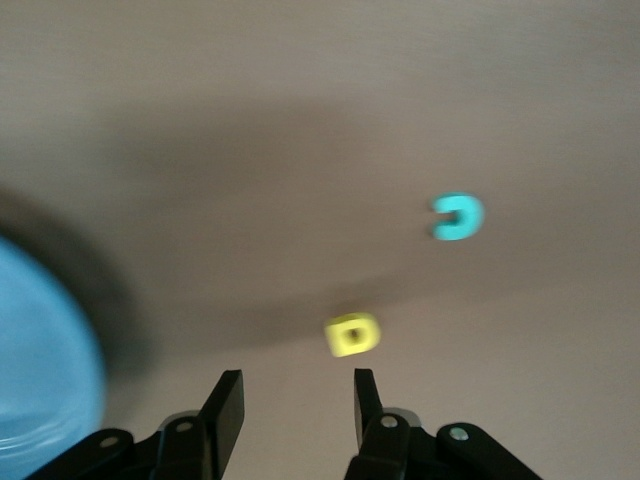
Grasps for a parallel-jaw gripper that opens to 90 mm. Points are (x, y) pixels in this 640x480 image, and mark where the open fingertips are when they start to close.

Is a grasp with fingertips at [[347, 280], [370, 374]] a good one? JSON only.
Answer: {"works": true}

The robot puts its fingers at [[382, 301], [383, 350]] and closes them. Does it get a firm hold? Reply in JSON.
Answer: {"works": false, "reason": "slips"}

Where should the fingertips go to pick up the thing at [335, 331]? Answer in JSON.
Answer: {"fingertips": [[314, 336], [391, 326]]}

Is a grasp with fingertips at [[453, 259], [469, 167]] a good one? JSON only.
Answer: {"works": true}

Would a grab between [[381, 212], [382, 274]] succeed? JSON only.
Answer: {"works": false, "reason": "misses"}

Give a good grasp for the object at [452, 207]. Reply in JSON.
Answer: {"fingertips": [[435, 271], [483, 155]]}

